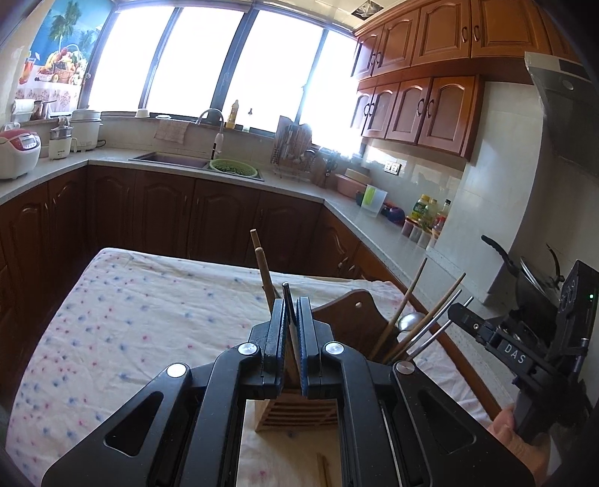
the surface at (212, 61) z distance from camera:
135.2 centimetres
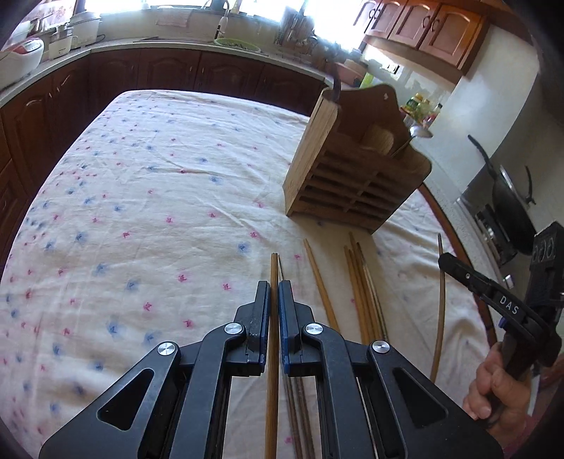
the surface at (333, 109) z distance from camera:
16.9 centimetres
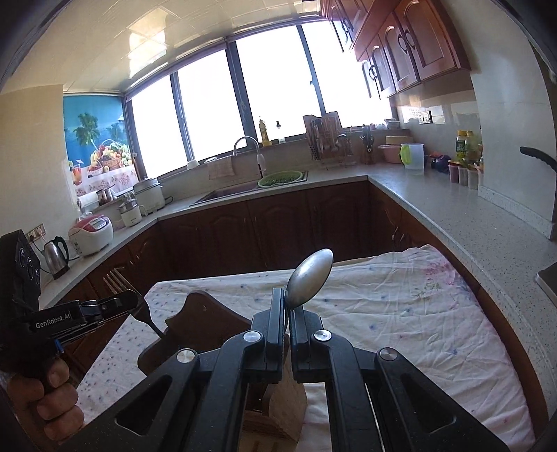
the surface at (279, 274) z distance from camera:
48.5 centimetres
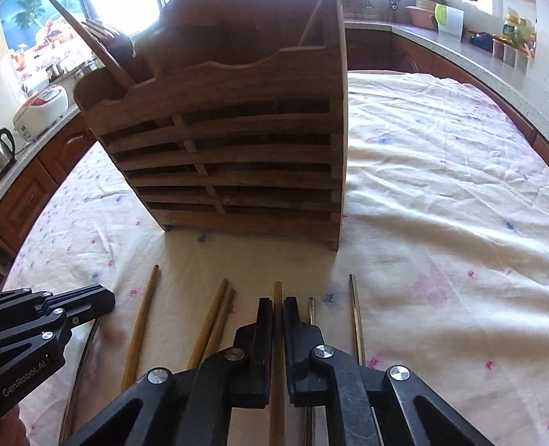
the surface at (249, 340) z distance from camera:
8.3 centimetres
